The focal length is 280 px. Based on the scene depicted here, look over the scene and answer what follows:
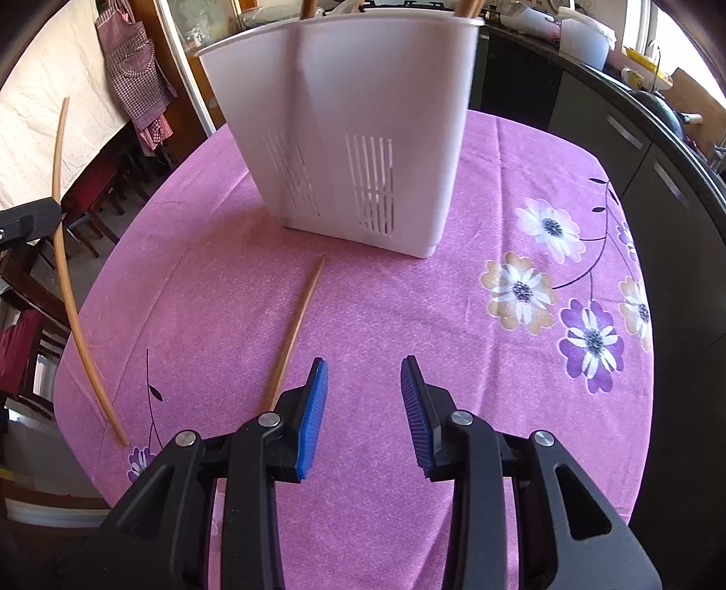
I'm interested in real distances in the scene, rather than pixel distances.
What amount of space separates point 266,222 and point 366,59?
175 millimetres

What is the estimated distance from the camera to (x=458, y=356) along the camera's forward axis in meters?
0.162

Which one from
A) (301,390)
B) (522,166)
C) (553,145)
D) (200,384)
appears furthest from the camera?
(553,145)

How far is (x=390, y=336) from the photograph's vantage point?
0.566 ft

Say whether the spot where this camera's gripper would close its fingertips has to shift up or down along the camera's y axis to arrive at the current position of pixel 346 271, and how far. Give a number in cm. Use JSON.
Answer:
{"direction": "up", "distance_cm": 5.6}

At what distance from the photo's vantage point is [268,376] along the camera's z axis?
0.548 feet

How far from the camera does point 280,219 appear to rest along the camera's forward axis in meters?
0.214

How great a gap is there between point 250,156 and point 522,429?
0.242 m

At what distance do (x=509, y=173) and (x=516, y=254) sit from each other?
0.112 metres

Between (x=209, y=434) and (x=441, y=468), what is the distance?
0.156m

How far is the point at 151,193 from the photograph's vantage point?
5.156 feet

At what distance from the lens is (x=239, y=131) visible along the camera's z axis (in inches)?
5.36

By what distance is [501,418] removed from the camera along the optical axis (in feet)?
0.461

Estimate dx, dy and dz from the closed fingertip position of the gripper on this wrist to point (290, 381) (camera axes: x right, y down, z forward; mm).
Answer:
(-45, 14, 35)

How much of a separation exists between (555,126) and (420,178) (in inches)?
36.10

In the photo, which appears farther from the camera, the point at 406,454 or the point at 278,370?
the point at 278,370

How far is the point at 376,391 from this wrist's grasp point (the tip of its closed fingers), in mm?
34

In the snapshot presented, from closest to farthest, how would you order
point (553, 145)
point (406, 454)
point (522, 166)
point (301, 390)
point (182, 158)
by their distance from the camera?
point (301, 390) → point (406, 454) → point (522, 166) → point (553, 145) → point (182, 158)

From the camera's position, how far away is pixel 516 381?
149 millimetres

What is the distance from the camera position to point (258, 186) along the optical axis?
0.602 feet

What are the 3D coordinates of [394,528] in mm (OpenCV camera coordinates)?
(19, 129, 118)

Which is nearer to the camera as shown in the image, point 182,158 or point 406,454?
point 406,454

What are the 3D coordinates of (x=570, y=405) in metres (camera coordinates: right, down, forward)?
(0.139, 0.070, 0.136)

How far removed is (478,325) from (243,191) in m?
0.252

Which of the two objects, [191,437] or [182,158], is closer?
[191,437]

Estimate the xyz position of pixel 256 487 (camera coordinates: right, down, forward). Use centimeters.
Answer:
(-2.4, 4.4, 5.1)

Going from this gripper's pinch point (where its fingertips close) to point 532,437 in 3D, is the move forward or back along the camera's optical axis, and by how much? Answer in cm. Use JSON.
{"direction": "back", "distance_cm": 6.5}
